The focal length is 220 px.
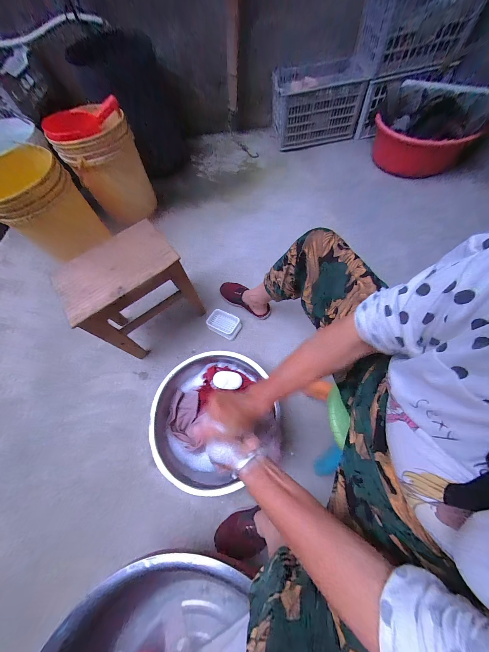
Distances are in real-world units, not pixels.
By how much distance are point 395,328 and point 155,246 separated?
1.994 feet

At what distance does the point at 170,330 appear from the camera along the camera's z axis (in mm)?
844

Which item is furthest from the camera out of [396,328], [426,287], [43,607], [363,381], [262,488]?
[43,607]

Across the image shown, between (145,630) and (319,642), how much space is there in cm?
49.2

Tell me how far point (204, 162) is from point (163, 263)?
1067mm

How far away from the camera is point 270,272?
65.6 centimetres

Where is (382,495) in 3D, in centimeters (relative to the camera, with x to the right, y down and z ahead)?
(19.6, 24.0, 30.8)

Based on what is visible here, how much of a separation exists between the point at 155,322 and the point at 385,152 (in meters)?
1.318

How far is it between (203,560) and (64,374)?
77.1cm

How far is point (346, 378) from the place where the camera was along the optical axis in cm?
44.5

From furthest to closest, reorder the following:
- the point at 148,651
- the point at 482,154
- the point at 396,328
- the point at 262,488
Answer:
the point at 482,154 → the point at 148,651 → the point at 262,488 → the point at 396,328

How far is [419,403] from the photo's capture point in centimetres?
23.9

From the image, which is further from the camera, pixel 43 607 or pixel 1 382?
pixel 1 382

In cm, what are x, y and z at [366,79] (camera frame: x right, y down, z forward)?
(67.2, -135.2, 119.2)

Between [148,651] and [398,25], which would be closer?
[148,651]

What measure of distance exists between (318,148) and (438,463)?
5.762ft

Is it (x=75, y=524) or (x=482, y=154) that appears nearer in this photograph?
(x=75, y=524)

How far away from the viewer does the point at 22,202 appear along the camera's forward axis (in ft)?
2.239

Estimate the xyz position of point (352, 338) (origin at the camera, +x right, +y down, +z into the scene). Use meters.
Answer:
(0.164, 0.019, 0.329)

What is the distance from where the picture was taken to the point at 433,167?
41.34 inches

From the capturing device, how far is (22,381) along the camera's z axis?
824mm

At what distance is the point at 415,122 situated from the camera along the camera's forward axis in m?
1.014

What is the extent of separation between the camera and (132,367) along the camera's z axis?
0.807m
